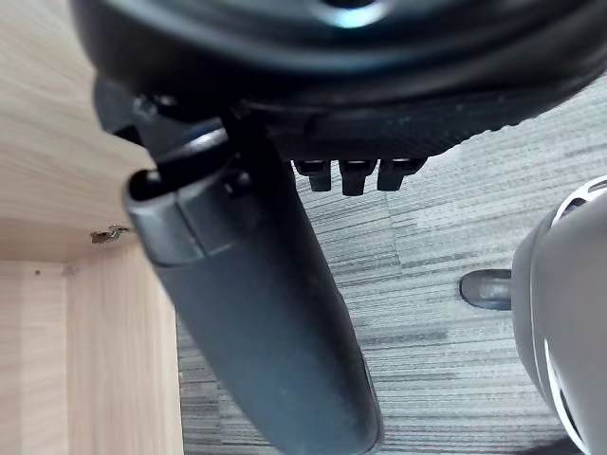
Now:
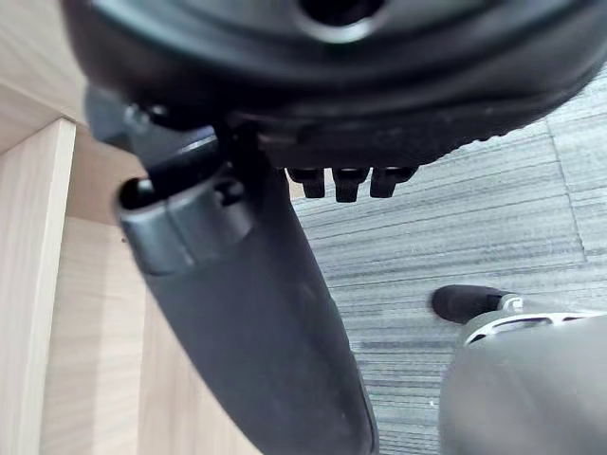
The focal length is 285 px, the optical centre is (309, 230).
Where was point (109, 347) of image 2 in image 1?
[31, 372]
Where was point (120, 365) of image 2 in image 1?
[44, 387]
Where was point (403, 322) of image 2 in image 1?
hidden
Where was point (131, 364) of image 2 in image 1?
[55, 385]
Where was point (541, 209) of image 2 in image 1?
[375, 230]
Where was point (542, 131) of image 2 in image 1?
hidden
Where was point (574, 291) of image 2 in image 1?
[398, 300]
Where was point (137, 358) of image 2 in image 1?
[62, 380]
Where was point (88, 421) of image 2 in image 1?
[18, 436]
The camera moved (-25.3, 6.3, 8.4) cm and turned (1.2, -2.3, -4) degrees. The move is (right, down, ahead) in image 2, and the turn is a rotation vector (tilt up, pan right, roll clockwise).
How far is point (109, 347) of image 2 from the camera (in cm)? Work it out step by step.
Same point in image 1: (31, 372)
Lens distortion: too large to triangulate
Estimated depth ≈ 66.6 cm
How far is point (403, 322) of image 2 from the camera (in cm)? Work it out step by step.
Same point in image 1: hidden, so can't triangulate
Estimated depth ≈ 57.4 cm
